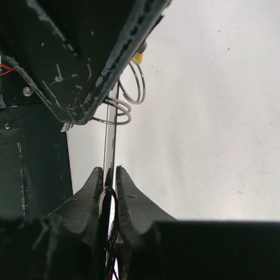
**Question:** Hey, is the black base strip seen at (19,169) within 0.1 meters of your fingertips right now? (Y/N)
**Answer:** N

